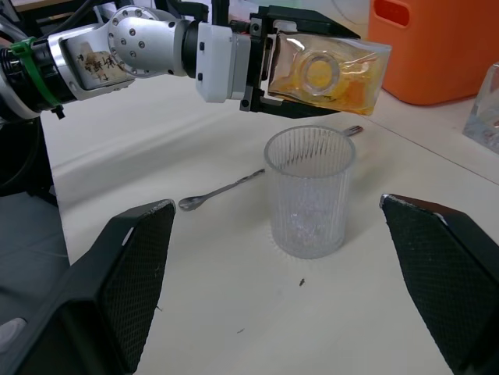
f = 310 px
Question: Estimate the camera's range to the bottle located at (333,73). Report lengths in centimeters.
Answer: 22.8 cm

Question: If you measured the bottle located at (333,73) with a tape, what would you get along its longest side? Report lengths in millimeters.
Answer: 84 mm

